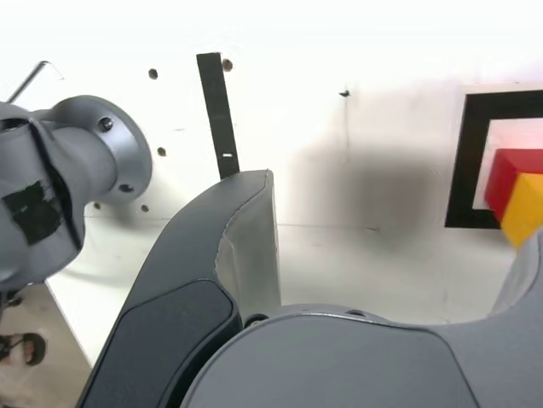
**depth of the yellow cube @ (528, 208)**
19.0 centimeters

**How far back from the lens is the spot at pixel (303, 234)?**
30.9 centimeters

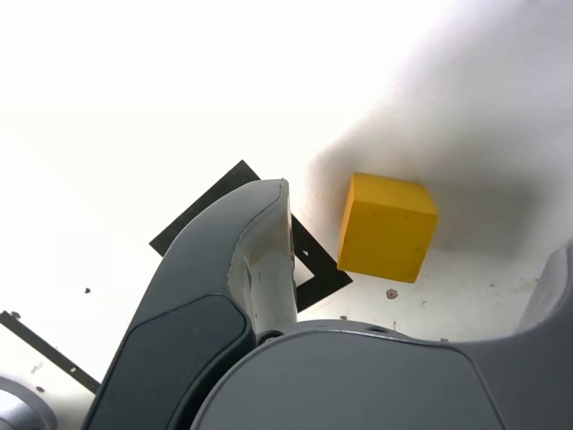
**depth of the yellow cube @ (386, 227)**
16.6 centimeters

**How far back from the lens is the spot at pixel (488, 275)?**
21.2 centimeters

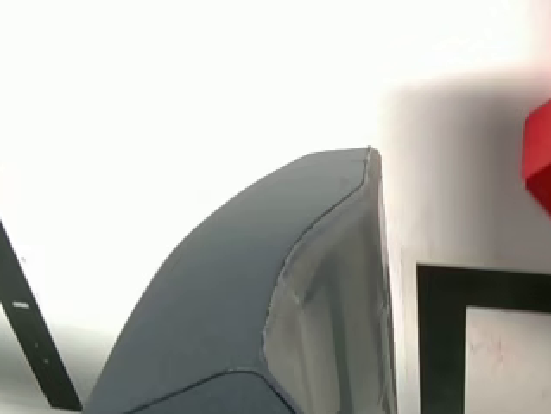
**depth of the spot at pixel (0, 221)**
29.2 centimeters

**How far back from the lens is the spot at pixel (104, 81)?**
23.8 centimeters

